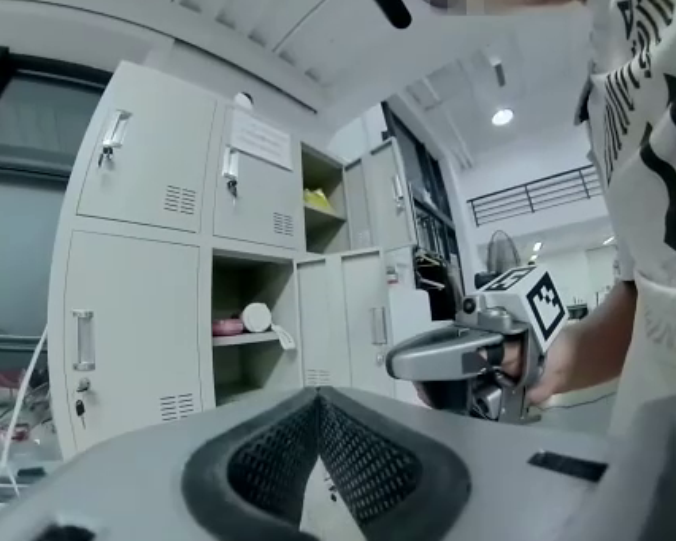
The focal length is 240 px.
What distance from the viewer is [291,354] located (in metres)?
0.692

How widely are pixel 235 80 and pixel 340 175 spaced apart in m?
0.989

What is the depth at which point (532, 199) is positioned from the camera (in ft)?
16.145

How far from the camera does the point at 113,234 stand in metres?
0.344

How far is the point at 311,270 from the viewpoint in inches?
26.69

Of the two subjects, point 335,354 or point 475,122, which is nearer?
point 335,354

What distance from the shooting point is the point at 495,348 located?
0.634ft

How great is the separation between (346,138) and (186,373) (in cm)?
208.3

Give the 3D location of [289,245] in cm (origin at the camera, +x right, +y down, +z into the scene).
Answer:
(-13.9, -7.4, 68.0)

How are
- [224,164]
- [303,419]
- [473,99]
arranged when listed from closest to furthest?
[303,419] < [224,164] < [473,99]

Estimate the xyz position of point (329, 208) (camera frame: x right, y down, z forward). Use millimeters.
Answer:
(-35, -262, 992)

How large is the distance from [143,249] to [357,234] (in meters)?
0.709

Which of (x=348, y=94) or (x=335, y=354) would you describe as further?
(x=348, y=94)

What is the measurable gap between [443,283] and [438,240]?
7.135ft

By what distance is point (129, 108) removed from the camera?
0.372 meters

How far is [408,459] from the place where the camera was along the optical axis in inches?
2.17

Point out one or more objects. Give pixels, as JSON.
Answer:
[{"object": "handle", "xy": [84, 341]}]

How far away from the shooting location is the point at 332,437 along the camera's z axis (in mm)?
86
